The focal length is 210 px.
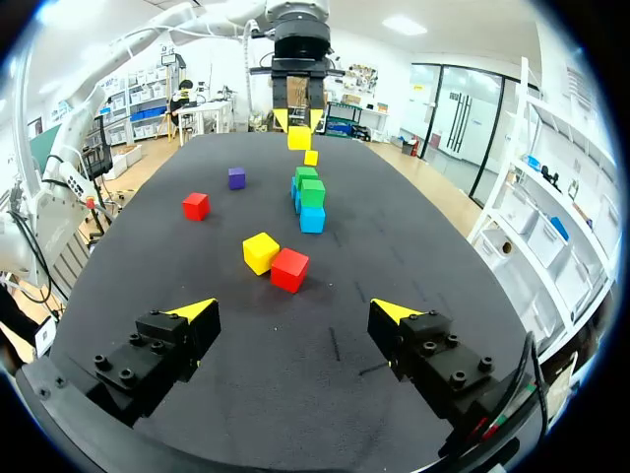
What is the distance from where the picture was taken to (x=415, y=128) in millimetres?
3941

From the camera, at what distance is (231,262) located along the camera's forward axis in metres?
0.235

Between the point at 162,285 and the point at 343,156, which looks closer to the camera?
the point at 162,285

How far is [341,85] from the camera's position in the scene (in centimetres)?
366.2

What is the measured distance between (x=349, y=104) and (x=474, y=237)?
3769 millimetres

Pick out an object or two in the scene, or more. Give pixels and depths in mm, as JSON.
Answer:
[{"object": "purple cube", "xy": [236, 176], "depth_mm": 358}]

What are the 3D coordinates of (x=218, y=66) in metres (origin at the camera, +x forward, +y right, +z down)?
(2.927, -1.654, -3.227)

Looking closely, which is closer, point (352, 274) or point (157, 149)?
point (352, 274)

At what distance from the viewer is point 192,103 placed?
6.089ft

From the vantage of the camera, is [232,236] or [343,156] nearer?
[232,236]

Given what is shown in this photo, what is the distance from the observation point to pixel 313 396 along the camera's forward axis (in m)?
0.130

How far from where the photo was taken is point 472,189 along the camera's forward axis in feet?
8.488

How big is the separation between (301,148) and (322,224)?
11.0 cm

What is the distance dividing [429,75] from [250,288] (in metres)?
5.310

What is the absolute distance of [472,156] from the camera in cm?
263.6

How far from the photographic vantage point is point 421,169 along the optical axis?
3.173 metres

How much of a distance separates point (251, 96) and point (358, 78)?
2349 millimetres

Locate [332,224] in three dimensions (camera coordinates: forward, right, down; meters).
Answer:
(0.320, 0.047, -0.008)
